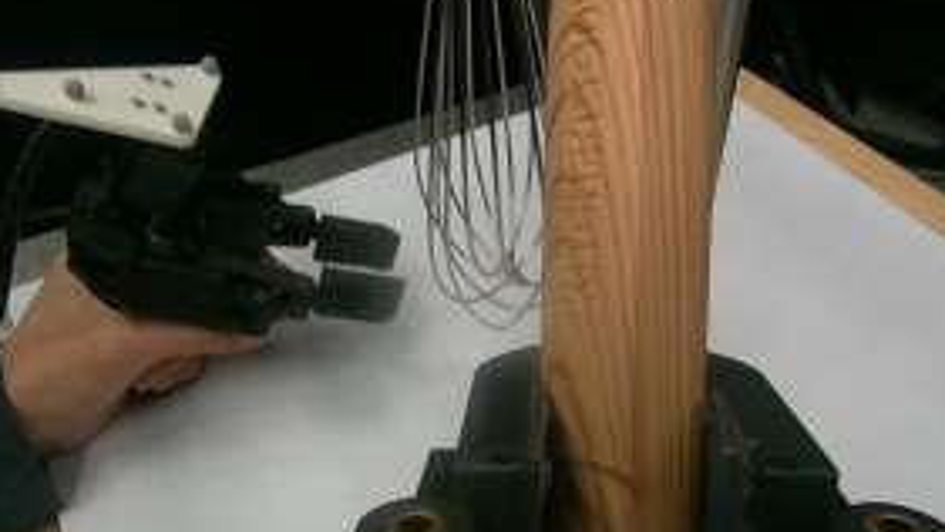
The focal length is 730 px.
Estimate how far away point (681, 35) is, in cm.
9.2
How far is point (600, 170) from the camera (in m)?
0.092
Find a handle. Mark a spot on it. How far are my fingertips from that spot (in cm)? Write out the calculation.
Where the fingertips would meet: at (598, 422), depth ~ 11.2 cm
Handle: at (627, 281), depth ~ 9.1 cm
Forward = object depth - fingertip depth = 9.1 - 11.2 = -2.1 cm
Right of the fingertips ~ 0.2 cm
Down from the fingertips ~ -1.9 cm
Total distance = sqrt(forward**2 + right**2 + down**2) = sqrt((-2.1)**2 + 0.2**2 + (-1.9)**2) = 2.8 cm
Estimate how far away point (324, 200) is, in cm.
48.2
